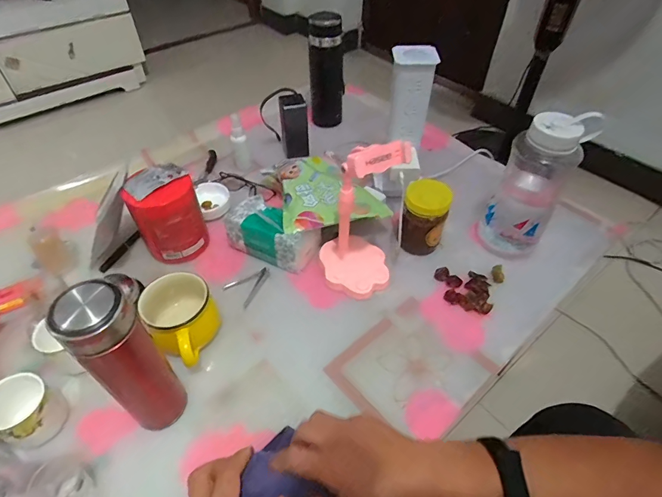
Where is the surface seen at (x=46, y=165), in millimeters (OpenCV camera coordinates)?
(-1567, -459, 2194)

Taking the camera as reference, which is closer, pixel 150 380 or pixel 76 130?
pixel 150 380

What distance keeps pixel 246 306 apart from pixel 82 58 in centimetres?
208.1

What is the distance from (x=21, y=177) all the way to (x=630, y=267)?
289.8 centimetres

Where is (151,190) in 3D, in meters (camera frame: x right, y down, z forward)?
(-0.267, -0.086, 0.593)

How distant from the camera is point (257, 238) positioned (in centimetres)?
63.0

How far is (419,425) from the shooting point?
0.501 meters

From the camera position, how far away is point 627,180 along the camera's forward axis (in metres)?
1.895

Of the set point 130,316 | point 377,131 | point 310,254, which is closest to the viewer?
point 130,316

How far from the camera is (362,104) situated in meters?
1.049

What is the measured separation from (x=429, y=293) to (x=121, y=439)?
0.471 m

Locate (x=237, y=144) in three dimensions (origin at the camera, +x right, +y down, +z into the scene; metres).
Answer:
(-0.193, -0.213, 0.821)

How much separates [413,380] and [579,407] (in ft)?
0.715

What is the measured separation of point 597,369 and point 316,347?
3.482 feet

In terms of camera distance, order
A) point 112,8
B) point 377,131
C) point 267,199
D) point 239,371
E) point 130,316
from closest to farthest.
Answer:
1. point 130,316
2. point 239,371
3. point 267,199
4. point 377,131
5. point 112,8

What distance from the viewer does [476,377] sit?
545mm

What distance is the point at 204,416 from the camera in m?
0.510

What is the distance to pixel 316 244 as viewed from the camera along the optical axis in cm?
67.9

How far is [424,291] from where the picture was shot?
0.647m

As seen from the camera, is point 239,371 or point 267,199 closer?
point 239,371

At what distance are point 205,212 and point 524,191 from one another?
0.568 m

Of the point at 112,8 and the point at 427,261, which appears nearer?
the point at 427,261

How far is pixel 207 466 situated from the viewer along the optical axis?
15.96 inches
